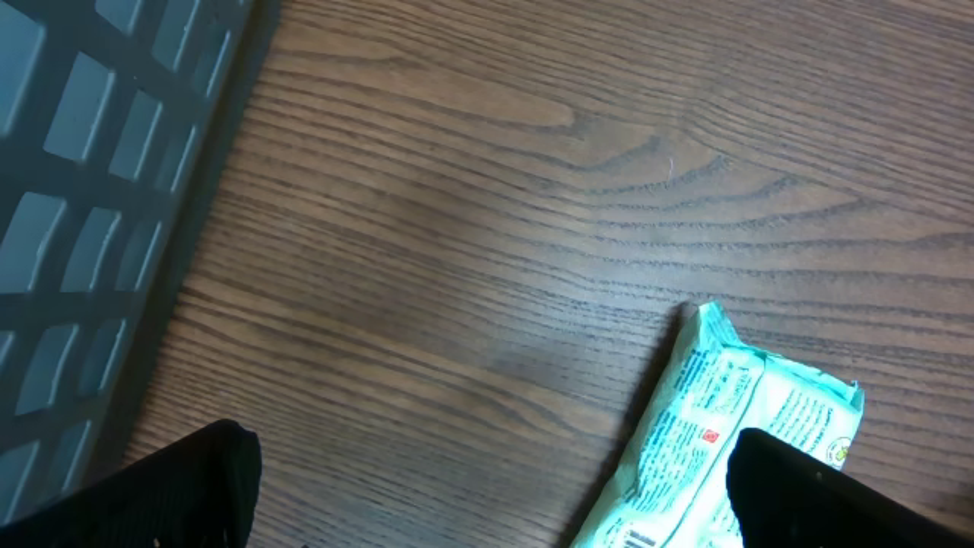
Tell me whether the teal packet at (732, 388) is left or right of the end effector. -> right
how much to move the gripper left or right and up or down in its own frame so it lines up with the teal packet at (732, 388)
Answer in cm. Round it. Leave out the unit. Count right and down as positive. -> (9, 5)
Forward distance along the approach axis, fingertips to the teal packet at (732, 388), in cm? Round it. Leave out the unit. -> 8
